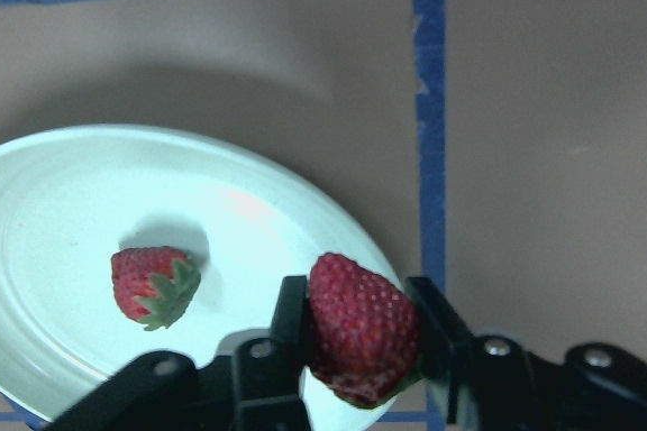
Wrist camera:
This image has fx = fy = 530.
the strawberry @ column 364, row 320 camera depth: 12.5 cm.
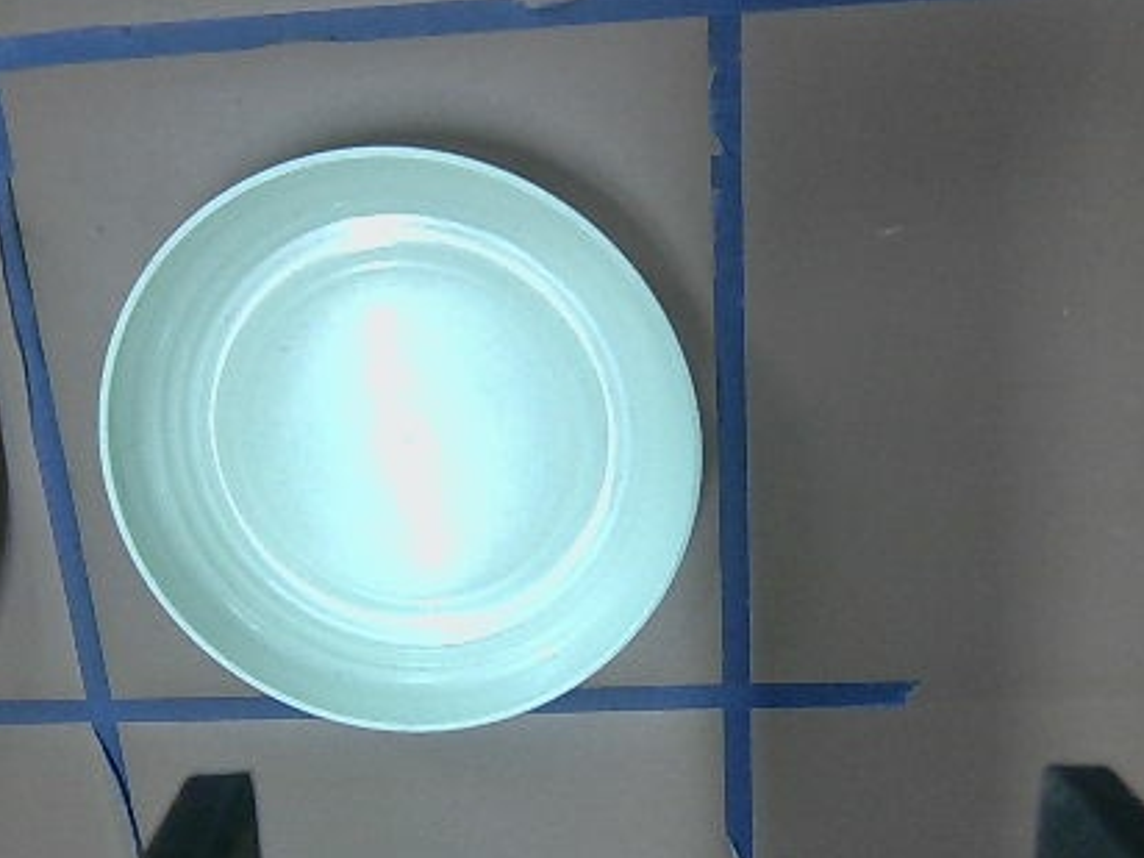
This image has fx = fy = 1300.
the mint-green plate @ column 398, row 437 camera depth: 43.7 cm.
